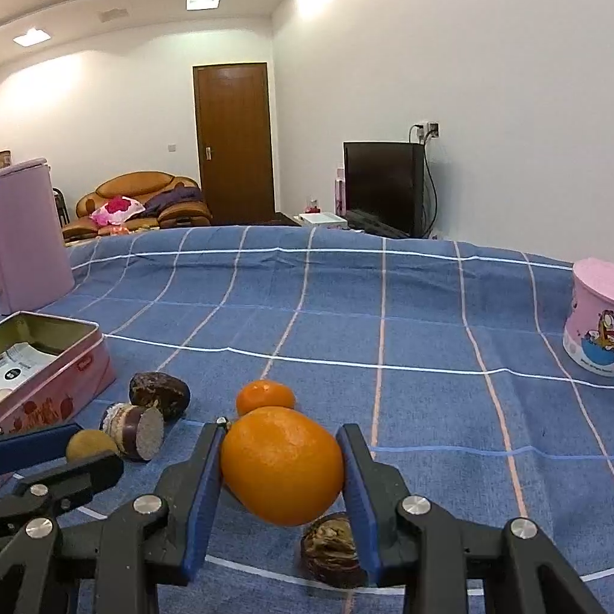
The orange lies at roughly 98 mm from the camera.
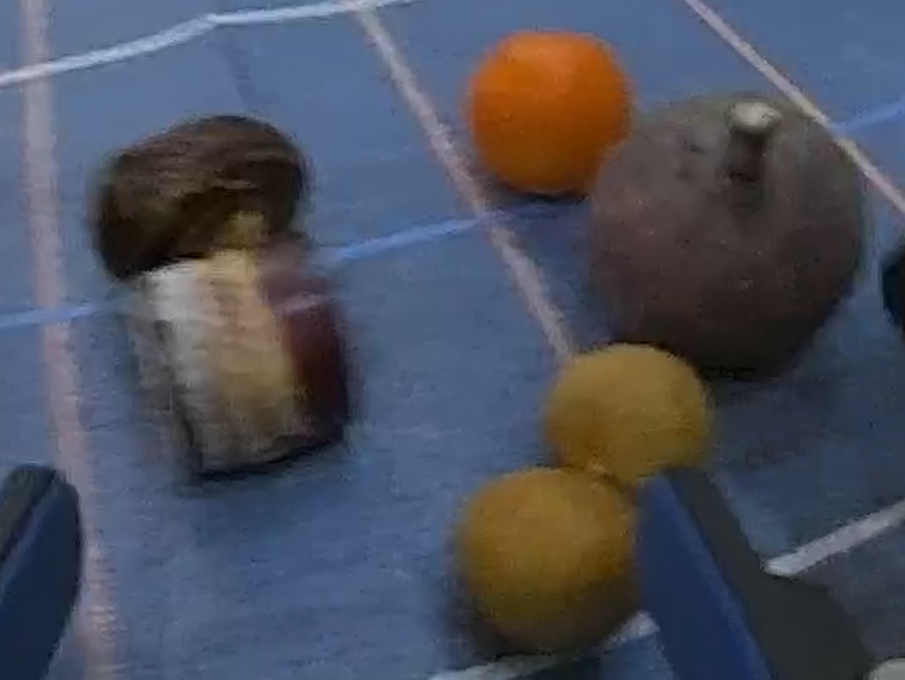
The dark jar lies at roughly 149 mm from the camera.
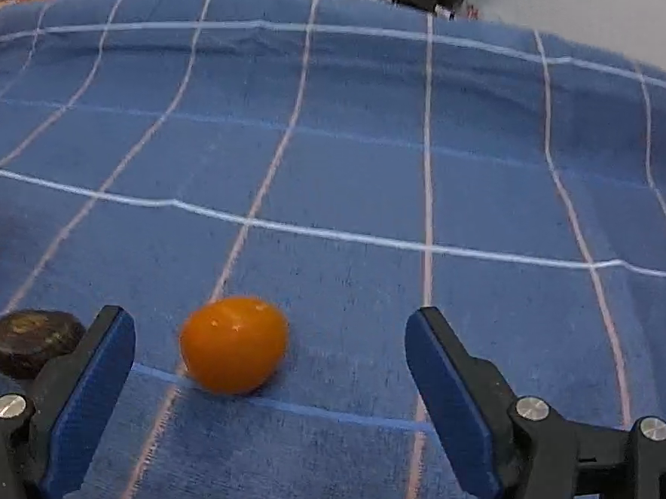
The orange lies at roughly 144 mm from the camera.
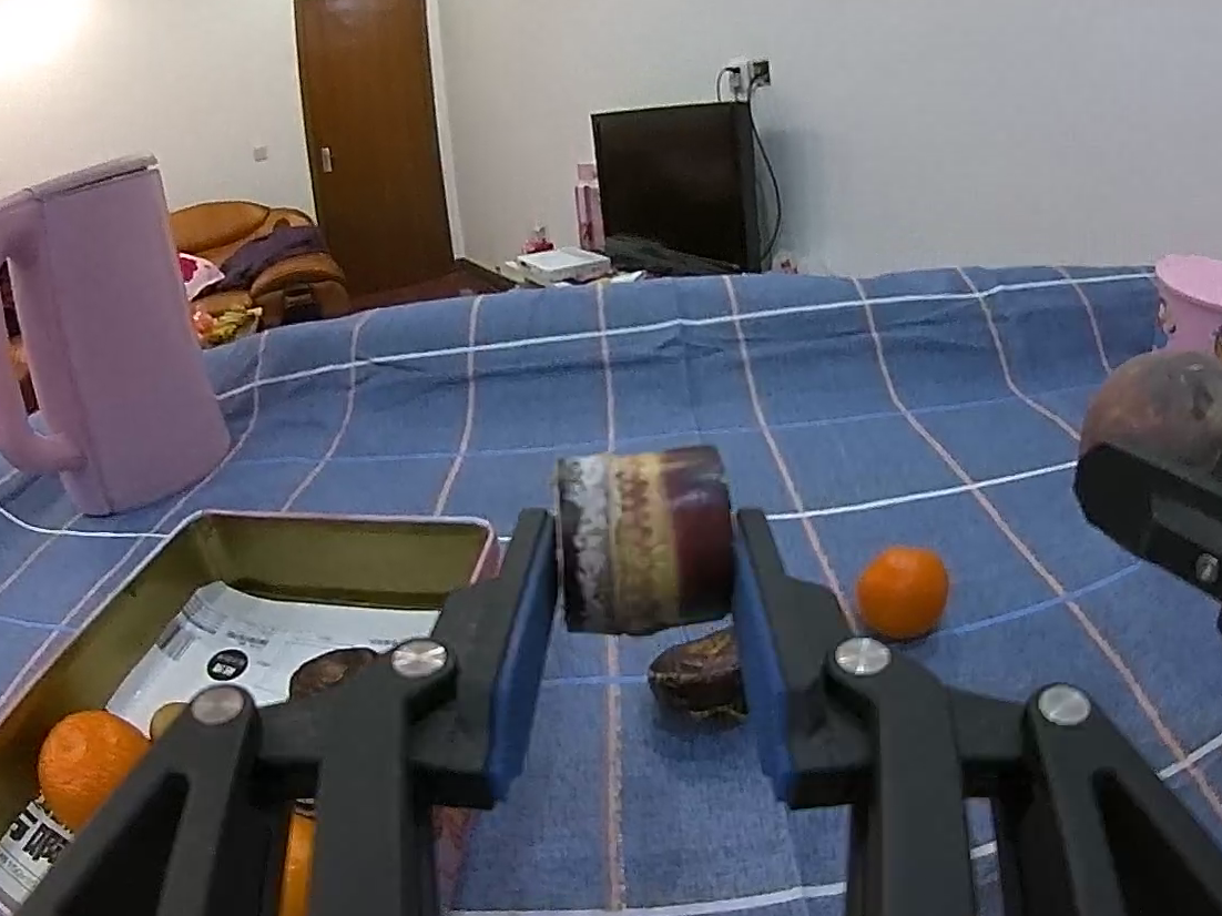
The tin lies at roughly 253 mm from the camera.
